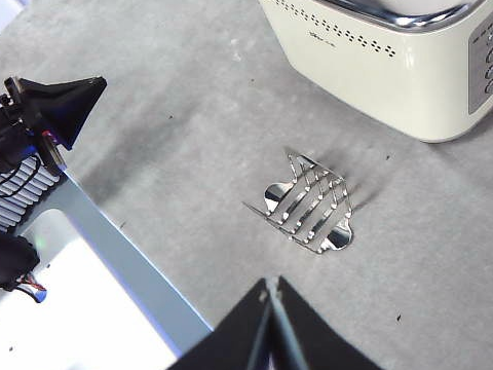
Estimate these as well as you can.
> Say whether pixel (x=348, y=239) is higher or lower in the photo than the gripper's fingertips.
higher
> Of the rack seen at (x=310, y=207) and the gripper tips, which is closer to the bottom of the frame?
the gripper tips
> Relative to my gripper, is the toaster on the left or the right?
right
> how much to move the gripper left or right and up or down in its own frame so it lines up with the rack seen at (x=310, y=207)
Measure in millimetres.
41 to the right, 112 down
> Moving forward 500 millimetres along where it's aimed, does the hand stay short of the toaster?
nope
